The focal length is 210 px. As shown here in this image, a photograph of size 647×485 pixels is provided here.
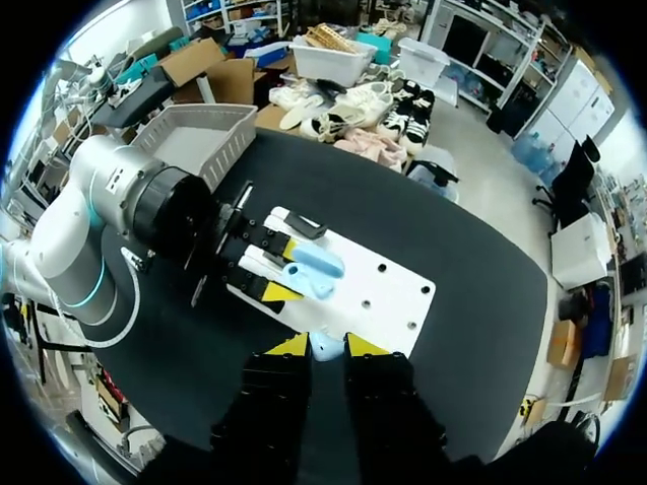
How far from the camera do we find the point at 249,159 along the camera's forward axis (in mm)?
408

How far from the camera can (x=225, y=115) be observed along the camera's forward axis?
40.2cm

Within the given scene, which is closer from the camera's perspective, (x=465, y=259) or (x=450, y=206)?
(x=465, y=259)

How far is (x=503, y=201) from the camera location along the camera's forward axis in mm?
1382

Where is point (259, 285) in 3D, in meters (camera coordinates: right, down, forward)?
(-0.057, 0.038, 0.182)

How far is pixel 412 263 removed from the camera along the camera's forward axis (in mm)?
334

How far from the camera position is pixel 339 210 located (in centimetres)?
36.6

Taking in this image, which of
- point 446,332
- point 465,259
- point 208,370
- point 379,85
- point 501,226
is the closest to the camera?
point 208,370

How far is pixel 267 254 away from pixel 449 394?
15.15 inches

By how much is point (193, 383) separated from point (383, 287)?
35.3 centimetres

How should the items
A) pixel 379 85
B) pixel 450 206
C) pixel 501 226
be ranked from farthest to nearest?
pixel 501 226
pixel 379 85
pixel 450 206

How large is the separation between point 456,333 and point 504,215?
1.705 meters

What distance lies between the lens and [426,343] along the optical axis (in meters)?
0.286

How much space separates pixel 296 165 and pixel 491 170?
206.3cm

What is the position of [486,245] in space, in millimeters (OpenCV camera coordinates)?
(337, 0, 353)

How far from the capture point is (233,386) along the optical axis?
25.5 cm

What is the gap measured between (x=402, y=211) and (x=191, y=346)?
437 mm

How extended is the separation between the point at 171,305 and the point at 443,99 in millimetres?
1523

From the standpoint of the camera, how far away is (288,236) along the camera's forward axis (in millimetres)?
195

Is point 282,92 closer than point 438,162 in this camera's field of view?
Yes

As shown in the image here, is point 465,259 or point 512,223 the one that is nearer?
point 465,259

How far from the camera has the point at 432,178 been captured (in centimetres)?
107.8

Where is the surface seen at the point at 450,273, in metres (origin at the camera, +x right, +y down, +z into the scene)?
(0.225, 0.053, 0.329)
